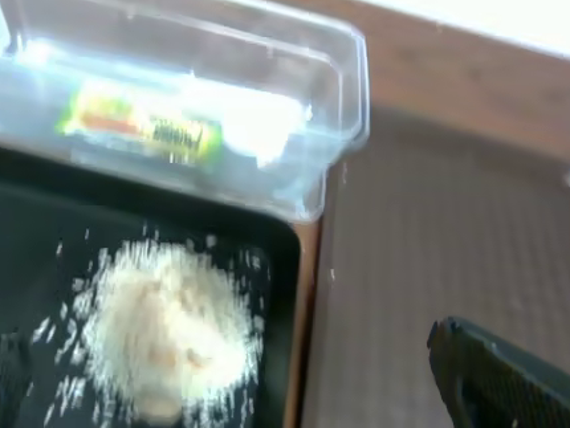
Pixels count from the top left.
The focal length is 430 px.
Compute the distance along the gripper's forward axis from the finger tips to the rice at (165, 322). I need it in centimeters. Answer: 15.0 cm from the fingertips.
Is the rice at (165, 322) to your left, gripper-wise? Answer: Yes.
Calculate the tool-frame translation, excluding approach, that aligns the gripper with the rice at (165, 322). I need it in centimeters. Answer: It's 4.1 cm left and 13.5 cm down.
